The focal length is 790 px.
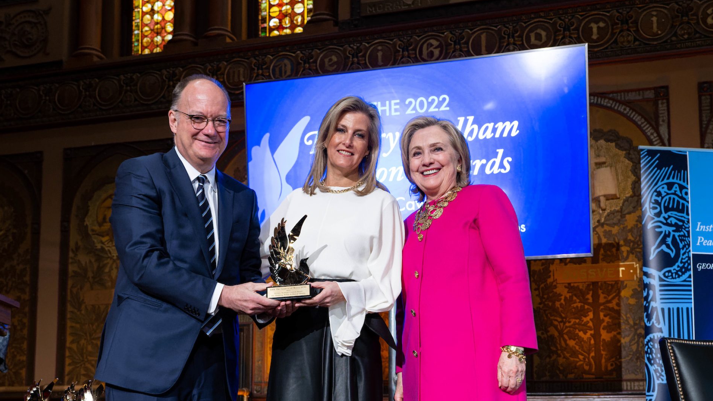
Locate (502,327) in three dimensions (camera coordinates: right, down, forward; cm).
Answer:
(46, 40, 251)

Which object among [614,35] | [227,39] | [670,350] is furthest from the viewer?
[227,39]

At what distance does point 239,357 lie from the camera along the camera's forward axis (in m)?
5.84

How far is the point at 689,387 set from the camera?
2.15m

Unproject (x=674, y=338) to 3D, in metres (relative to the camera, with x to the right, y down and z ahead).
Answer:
(0.90, 0.39, 2.23)

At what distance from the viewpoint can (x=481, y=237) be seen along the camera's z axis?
2.63 m

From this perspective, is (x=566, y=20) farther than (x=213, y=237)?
Yes

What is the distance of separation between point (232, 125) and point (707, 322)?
3715 mm

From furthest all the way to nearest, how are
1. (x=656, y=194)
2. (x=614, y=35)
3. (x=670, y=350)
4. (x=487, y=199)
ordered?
(x=614, y=35) > (x=656, y=194) > (x=487, y=199) > (x=670, y=350)

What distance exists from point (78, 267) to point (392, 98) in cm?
323

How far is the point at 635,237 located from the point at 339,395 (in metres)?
3.22

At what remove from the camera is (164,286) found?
233 centimetres

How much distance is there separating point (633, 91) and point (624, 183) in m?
0.62

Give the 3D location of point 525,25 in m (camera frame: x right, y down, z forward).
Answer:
(1.17, -1.21, 5.46)

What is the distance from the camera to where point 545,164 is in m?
4.29

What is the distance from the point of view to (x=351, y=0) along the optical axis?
602cm

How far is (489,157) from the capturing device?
4399 millimetres

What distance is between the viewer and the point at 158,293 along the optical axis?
2.35 m

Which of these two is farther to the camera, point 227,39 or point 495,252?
point 227,39

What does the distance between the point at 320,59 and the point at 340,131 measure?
336 centimetres

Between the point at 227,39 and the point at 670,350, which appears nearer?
the point at 670,350

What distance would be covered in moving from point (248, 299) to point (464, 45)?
3.70 m

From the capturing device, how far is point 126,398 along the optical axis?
2293 mm
